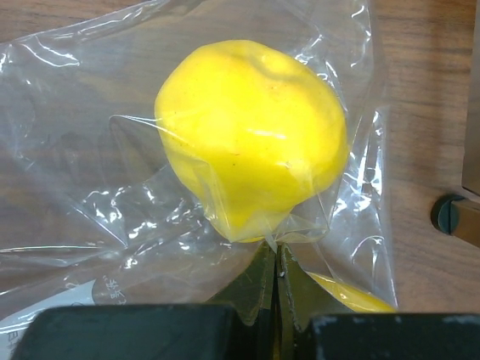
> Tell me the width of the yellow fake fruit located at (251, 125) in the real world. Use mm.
About 69 millimetres across.
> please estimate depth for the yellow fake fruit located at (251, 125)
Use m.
0.118 metres from the camera.
